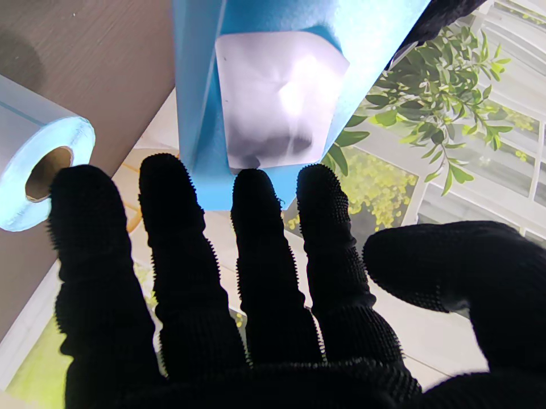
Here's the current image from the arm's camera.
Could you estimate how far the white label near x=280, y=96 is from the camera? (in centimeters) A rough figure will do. I'd estimate 11 centimeters.
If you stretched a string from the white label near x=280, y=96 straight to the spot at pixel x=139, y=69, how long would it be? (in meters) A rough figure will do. About 0.33 meters apart.
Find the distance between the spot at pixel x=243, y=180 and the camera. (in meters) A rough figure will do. Approximately 0.12 meters.
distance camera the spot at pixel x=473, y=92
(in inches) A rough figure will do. 22 inches or so.
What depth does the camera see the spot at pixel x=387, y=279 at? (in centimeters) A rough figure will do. I'd say 8 centimeters.
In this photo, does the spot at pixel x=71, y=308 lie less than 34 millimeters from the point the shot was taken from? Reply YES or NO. NO
